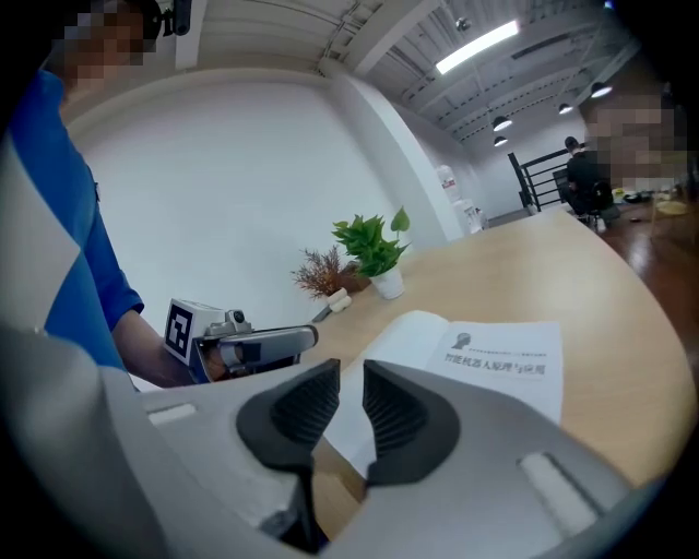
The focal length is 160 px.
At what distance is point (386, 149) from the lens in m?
1.173

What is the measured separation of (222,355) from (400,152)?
159.3 centimetres

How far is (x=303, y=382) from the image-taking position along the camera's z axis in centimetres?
7.3

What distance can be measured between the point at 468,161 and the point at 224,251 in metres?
6.188

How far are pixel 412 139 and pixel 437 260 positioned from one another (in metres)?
1.496

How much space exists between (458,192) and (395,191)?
971 millimetres

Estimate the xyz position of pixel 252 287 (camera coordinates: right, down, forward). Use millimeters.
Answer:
(-436, 44, 661)

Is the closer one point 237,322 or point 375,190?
point 237,322

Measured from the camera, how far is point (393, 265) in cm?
50.4

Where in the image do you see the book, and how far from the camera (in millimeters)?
[493, 367], 148 millimeters

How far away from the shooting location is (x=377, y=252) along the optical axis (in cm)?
48.9

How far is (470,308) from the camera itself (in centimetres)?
28.3

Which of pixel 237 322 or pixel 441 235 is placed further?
pixel 441 235

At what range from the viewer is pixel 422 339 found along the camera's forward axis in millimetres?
274

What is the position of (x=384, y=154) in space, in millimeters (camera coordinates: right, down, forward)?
(290, -1064, 1201)

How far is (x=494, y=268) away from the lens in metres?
0.350

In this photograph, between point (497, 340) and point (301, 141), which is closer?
point (497, 340)

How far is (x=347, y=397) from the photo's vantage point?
0.244m
